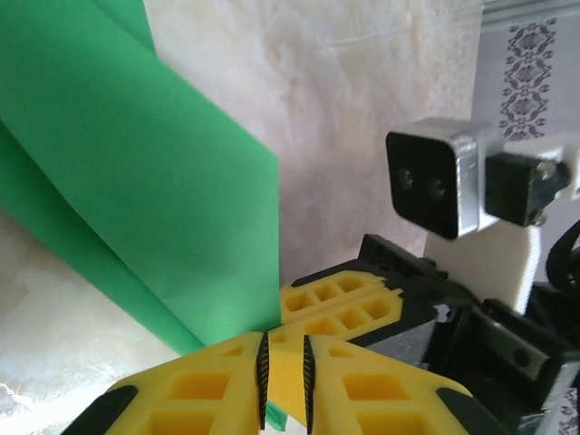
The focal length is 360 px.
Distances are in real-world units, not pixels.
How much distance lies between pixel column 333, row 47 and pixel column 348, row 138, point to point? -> approx. 2.3 in
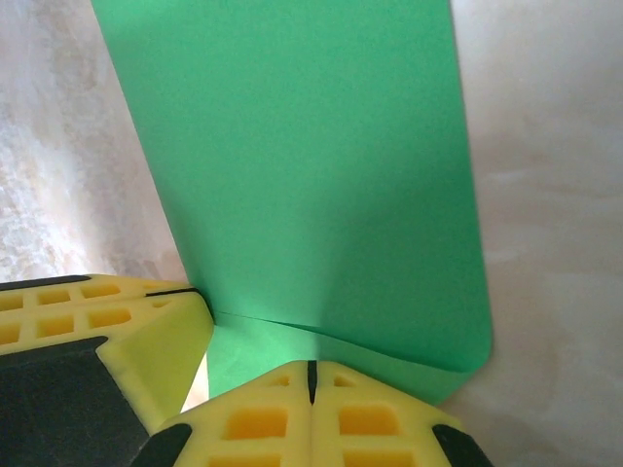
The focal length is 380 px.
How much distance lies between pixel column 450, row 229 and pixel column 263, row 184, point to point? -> approx. 1.8 in
